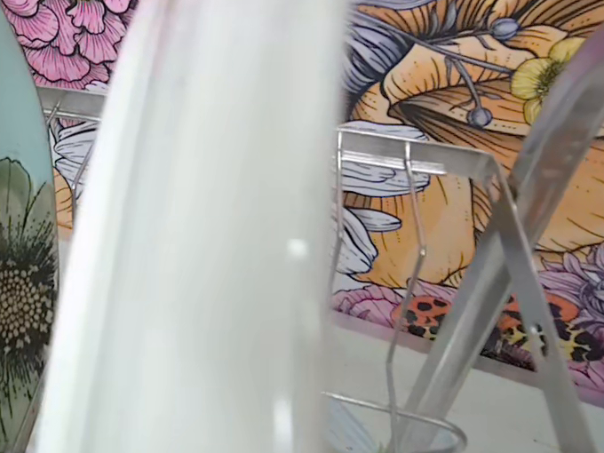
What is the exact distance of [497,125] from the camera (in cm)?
51.3

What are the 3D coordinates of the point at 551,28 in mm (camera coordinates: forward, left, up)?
(466, -149, 124)

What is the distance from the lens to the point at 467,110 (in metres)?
0.51

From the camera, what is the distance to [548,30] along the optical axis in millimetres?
467

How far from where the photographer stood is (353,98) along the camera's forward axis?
20.14 inches

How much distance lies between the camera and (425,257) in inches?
23.61

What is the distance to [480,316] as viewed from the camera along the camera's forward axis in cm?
28.4

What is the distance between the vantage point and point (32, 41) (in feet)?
1.67

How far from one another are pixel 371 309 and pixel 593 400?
17.9 centimetres

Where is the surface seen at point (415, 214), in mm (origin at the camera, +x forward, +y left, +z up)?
(572, -83, 12)

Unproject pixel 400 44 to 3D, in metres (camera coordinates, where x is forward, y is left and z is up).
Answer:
(0.482, -0.064, 0.125)

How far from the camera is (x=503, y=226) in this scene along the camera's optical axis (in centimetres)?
24.8

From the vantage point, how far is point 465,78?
0.49 meters
